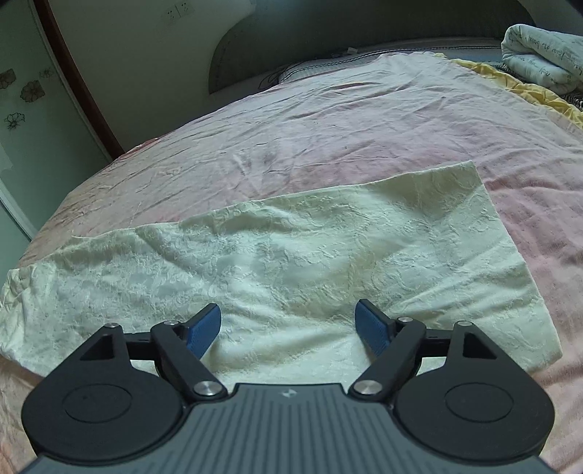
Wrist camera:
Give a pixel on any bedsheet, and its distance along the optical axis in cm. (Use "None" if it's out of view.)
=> (328, 120), 34.5cm
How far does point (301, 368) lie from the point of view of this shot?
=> 13.1cm.
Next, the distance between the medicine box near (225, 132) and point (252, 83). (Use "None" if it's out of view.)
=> None
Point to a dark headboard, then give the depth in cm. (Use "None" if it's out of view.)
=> (364, 24), 94.1cm
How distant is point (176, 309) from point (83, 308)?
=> 15.1cm.
